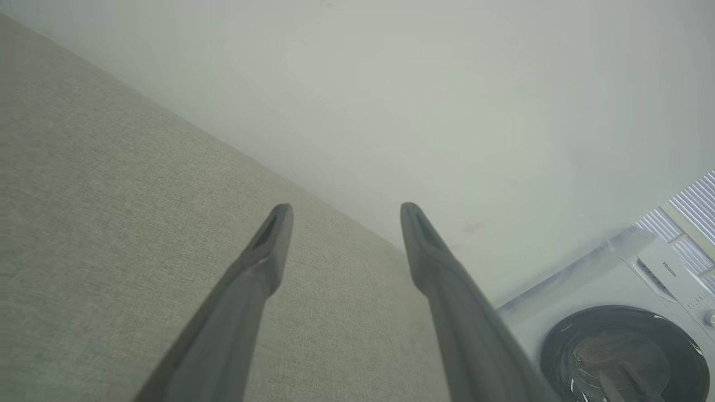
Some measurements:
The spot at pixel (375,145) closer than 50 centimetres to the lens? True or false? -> false
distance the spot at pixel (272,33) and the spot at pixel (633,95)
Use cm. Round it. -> ~93 centimetres
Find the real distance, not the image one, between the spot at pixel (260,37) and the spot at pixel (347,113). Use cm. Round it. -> ~22 centimetres
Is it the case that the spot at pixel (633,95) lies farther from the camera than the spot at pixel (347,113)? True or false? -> true
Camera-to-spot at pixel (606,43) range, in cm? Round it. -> ~61 centimetres
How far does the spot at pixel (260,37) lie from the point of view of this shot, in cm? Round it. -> ~50 centimetres
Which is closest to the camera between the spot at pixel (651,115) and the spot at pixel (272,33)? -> the spot at pixel (272,33)
